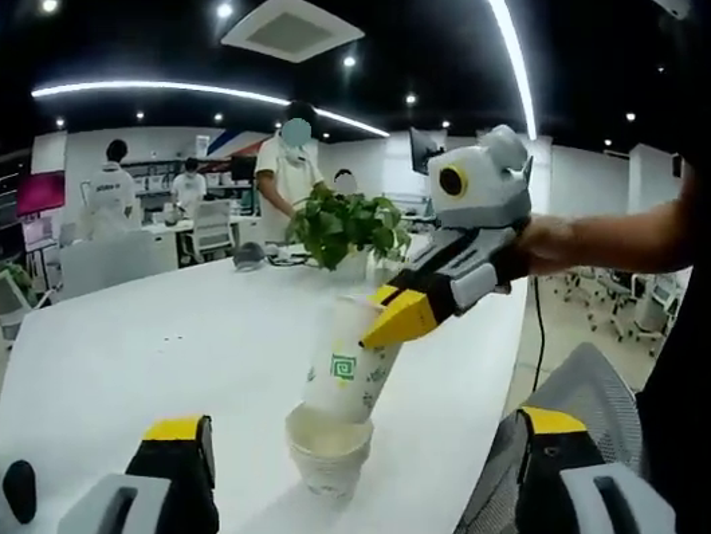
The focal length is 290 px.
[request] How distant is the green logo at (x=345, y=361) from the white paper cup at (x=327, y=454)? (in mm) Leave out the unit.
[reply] 92
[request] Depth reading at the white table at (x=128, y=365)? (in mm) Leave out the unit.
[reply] 392
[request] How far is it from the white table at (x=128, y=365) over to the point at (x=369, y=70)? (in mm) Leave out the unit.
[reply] 4318
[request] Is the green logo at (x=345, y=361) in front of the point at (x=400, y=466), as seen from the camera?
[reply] Yes
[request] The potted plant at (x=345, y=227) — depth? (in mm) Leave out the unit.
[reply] 836
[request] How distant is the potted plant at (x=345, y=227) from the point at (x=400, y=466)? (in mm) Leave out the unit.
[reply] 671
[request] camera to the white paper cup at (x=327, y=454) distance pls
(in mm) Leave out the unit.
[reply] 196
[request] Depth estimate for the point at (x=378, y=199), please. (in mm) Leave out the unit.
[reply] 895
